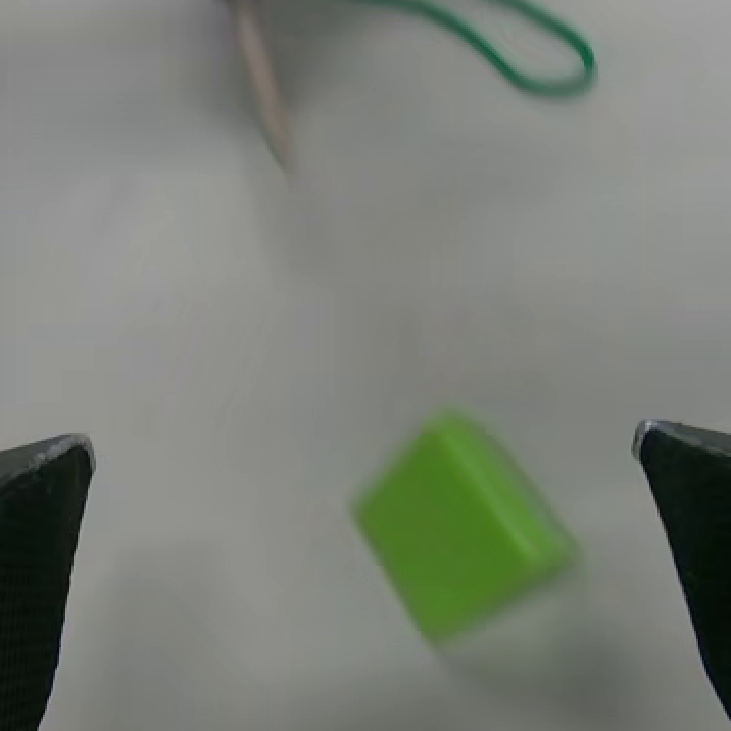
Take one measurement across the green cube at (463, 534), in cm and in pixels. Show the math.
Actual size ≈ 3.1 cm
Edges: (408, 447), (506, 601)
Apparent size = sqrt((506 - 408)^2 + (601 - 447)^2) = 183 px
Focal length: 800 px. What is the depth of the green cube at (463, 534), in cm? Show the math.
Depth = focal length * actual size / apparent size = 800 * 3.1 / 183 = 13.6 cm
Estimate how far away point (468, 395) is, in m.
0.162
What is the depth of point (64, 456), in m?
0.094
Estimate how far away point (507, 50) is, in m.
0.207
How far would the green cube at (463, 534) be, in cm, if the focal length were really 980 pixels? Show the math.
Depth = focal length * actual size / apparent size = 980 * 3.1 / 183 = 16.6 cm
